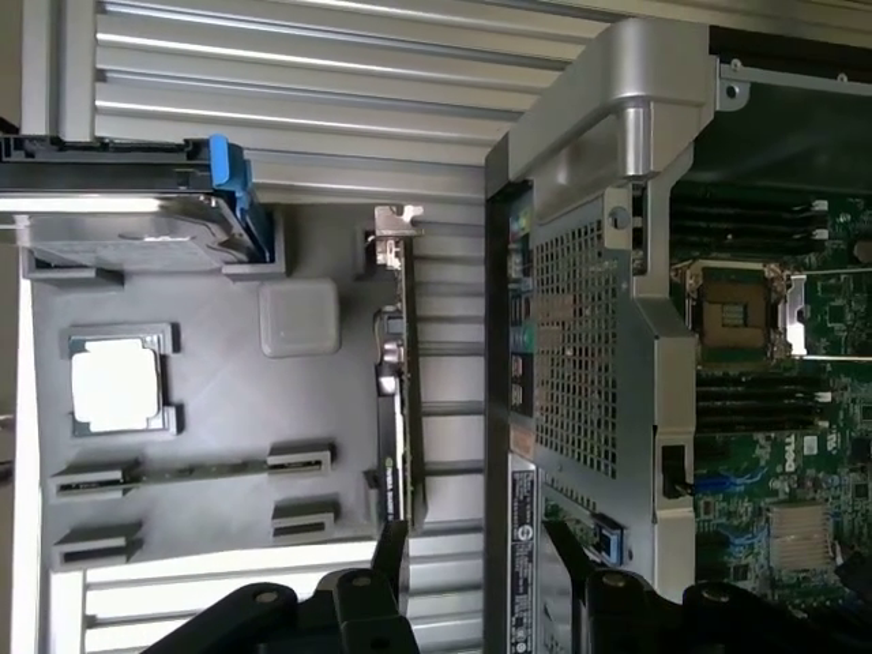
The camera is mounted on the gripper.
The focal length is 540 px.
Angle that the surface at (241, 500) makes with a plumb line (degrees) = 89
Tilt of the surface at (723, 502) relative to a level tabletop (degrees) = 4
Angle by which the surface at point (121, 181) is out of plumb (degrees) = 84
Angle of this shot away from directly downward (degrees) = 12
